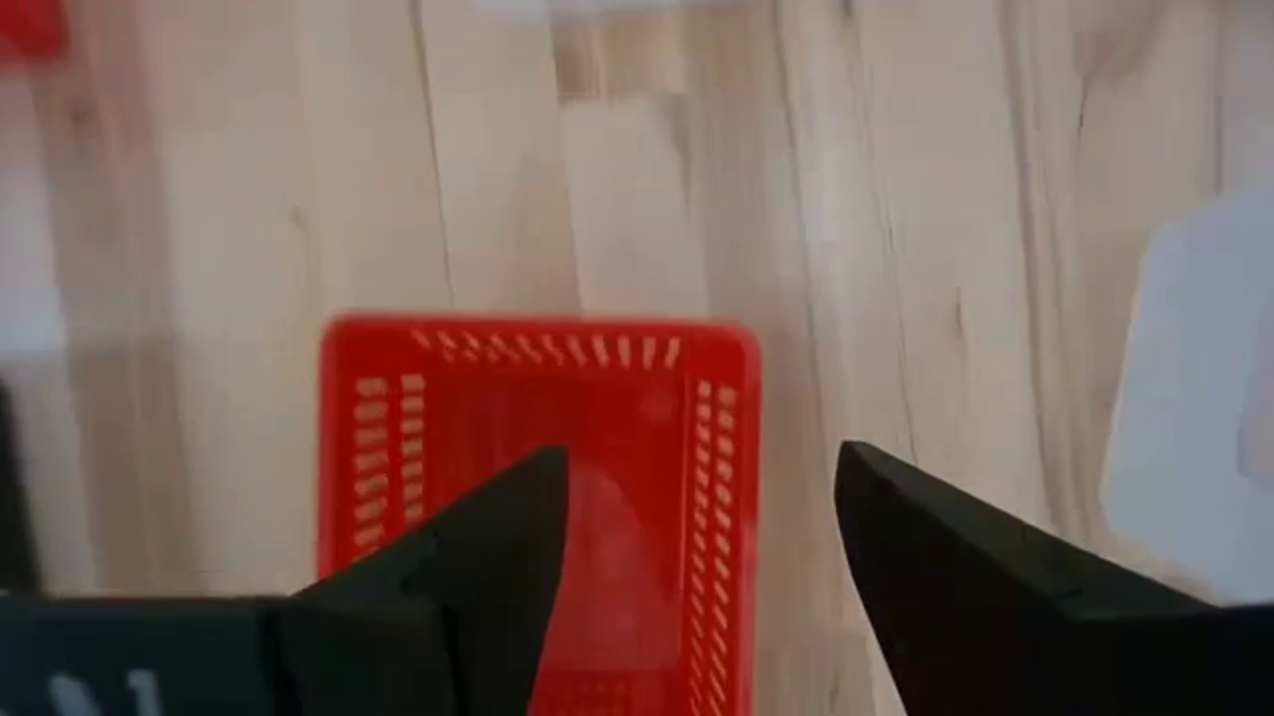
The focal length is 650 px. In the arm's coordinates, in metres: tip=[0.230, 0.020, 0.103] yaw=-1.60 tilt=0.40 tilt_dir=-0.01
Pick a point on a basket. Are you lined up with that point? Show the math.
Basket: pixel (628, 488)
Where the gripper would land: (675, 430)
Offset right in the picture ~ -0.015 m
Offset up in the picture ~ -0.019 m
Picture right, in the arm's axes = (cos(yaw), sin(yaw)) = (cos(-1.60), sin(-1.60)) = (-0.029, -1.000)
Picture up, in the arm's axes = (-sin(yaw), cos(yaw)) = (1.000, -0.029)
Move = offset right * picture right + offset up * picture up = -0.015 * (-0.029, -1.000) + (-0.019) * (1.000, -0.029) = (-0.019, 0.016) m
Target = tip + move = (0.230, 0.020) + (-0.019, 0.016) = (0.211, 0.036) m
Length of the move = sqrt((-0.019)**2 + 0.016**2) = 0.025 m
Lined up (within 0.02 m)? 0.025 >= 0.02, so no
